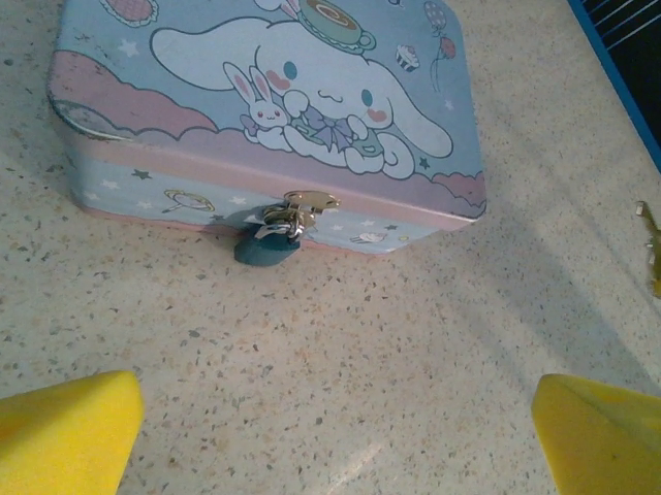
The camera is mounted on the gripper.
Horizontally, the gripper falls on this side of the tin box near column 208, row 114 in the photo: right
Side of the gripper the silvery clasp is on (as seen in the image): left
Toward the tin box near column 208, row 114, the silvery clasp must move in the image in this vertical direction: up.
